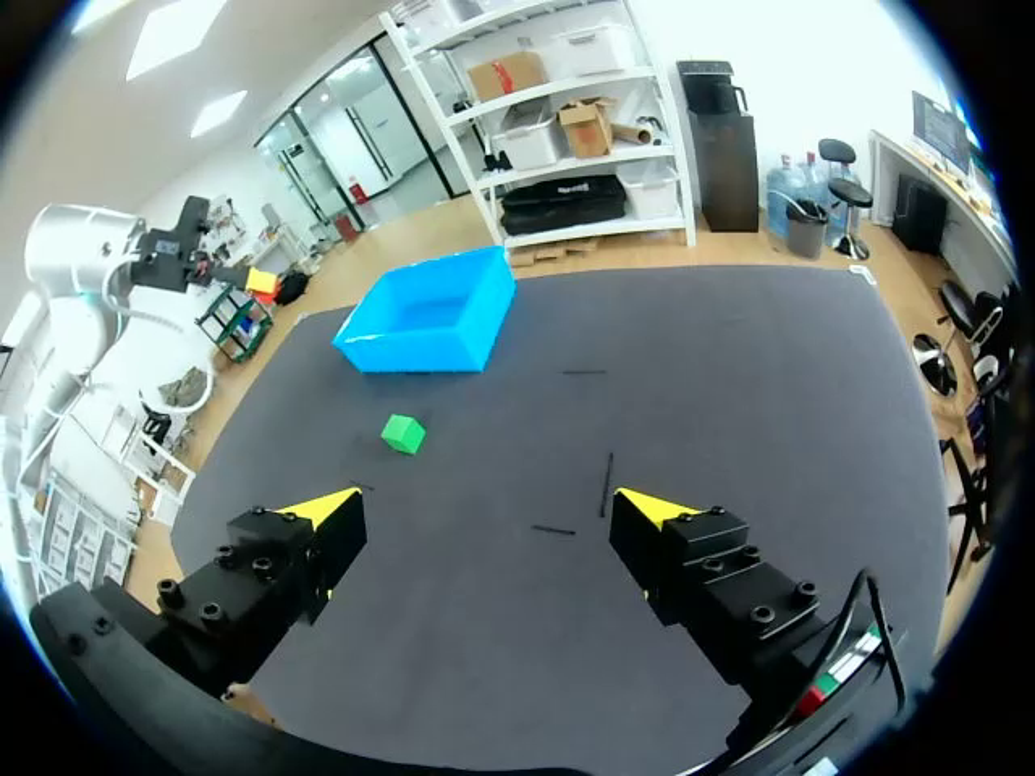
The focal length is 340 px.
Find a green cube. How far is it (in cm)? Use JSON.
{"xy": [405, 435], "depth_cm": 34.7}
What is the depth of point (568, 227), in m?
1.773
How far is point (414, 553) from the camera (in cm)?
28.0
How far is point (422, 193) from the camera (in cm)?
351.1
